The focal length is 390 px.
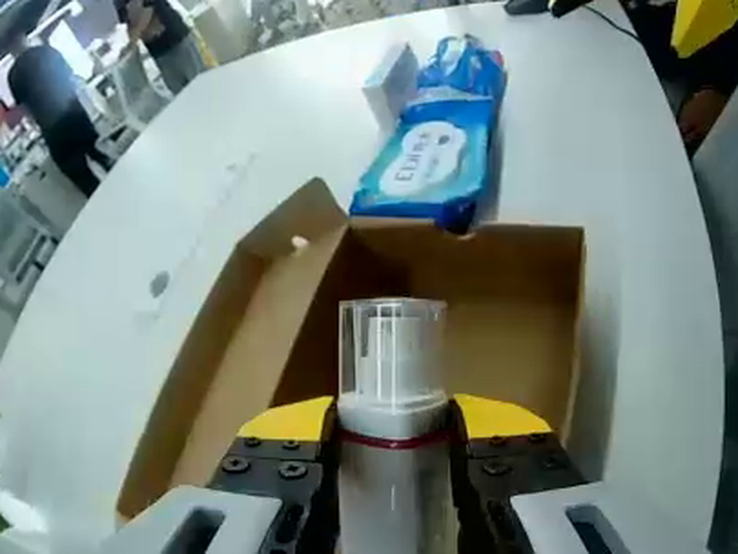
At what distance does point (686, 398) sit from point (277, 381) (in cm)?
26.4

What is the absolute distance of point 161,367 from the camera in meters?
0.379

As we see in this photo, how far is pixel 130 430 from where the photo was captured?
34.5 cm

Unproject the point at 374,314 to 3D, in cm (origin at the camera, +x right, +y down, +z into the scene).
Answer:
(0.2, 1.1, 11.3)

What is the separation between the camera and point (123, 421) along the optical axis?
356mm

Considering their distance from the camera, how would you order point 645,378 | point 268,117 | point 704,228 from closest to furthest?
point 645,378 → point 704,228 → point 268,117

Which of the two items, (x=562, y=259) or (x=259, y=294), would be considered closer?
(x=562, y=259)

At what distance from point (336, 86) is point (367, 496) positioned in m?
0.608

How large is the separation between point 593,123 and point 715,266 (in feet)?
0.664

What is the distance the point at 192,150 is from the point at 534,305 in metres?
0.666

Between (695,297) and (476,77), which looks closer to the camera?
(695,297)

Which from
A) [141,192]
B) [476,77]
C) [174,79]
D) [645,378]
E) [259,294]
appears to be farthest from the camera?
[174,79]

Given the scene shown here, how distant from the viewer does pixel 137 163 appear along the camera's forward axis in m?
0.772

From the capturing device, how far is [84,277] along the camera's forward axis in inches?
22.62

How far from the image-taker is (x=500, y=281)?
259mm

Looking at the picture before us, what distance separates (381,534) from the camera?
0.311 feet

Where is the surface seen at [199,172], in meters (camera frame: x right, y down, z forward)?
(-0.290, -0.169, 0.591)

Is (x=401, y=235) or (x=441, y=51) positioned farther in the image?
(x=441, y=51)

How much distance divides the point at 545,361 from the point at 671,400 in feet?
0.322

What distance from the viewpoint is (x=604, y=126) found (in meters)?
0.330

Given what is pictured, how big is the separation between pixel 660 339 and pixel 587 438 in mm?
88

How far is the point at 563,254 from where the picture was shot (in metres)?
0.210

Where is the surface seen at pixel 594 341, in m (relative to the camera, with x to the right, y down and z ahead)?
(0.157, 0.050, 0.235)
